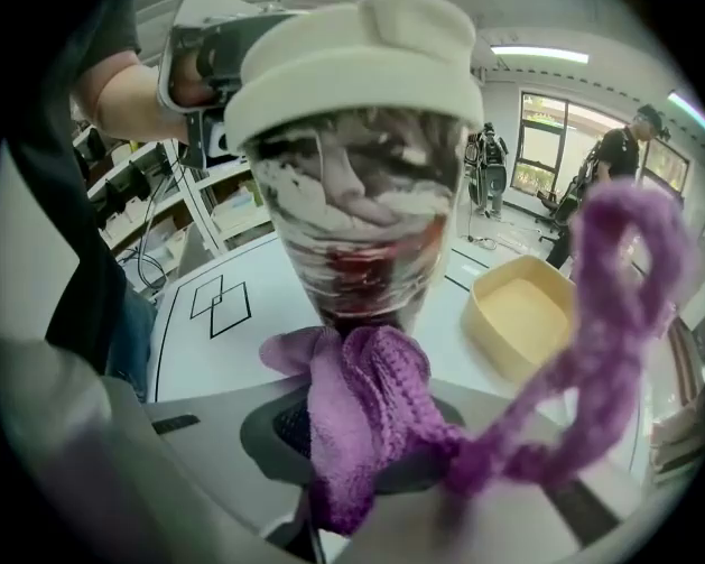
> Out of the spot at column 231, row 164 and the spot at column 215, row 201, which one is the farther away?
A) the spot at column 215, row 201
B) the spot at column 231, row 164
A)
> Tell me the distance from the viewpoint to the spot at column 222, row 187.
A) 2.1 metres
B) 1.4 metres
B)
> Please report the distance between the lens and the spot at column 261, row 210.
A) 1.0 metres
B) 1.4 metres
B)
